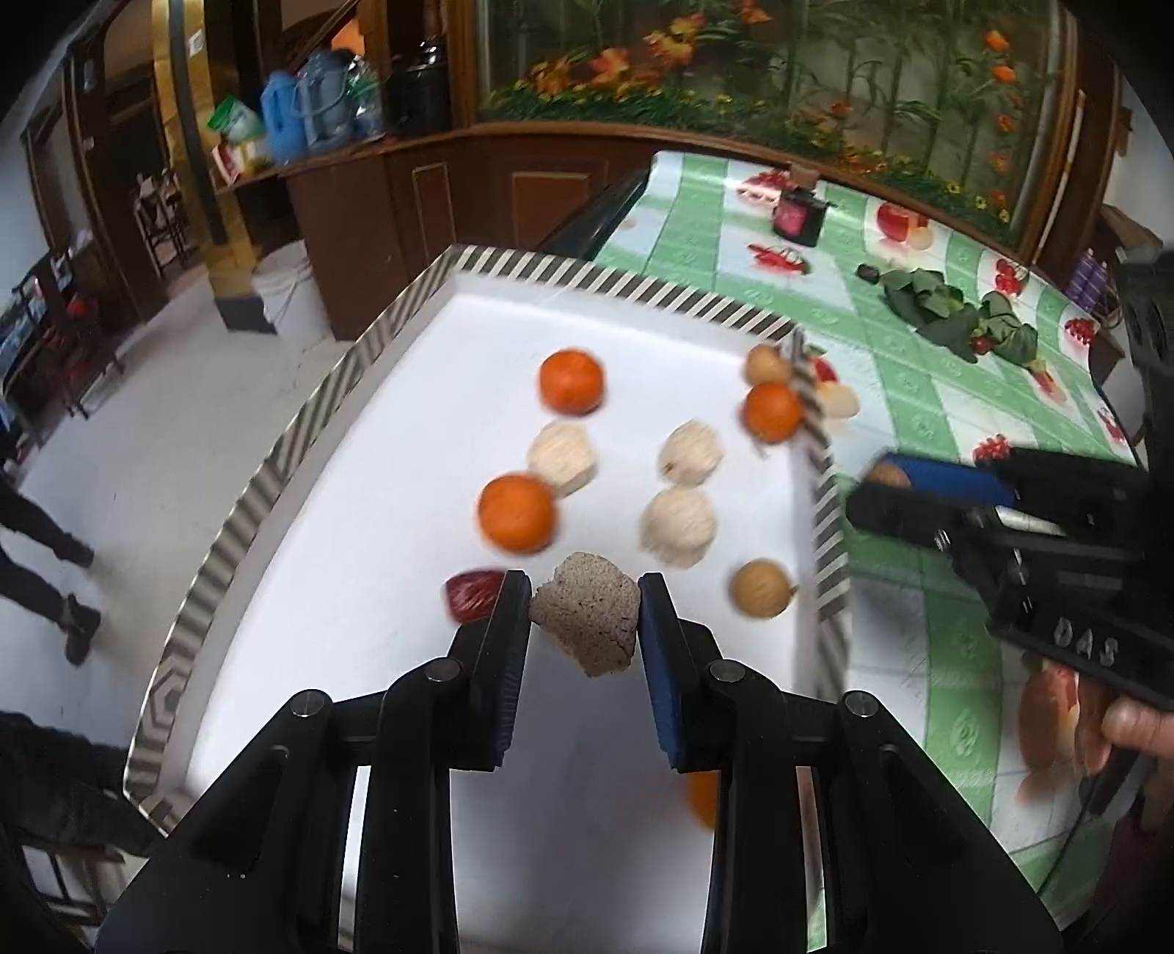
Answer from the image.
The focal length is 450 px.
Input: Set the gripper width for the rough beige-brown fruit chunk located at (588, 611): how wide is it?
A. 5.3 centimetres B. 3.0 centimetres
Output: B
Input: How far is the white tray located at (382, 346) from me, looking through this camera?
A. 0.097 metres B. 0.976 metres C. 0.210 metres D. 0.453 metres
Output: C
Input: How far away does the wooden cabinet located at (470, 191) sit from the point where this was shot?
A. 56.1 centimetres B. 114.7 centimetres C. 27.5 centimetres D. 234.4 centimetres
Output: B
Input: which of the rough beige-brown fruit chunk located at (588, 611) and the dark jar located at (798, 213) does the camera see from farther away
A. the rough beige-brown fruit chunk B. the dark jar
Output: B
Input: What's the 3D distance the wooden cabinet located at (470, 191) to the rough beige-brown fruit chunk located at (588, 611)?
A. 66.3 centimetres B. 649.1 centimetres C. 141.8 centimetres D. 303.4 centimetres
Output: C
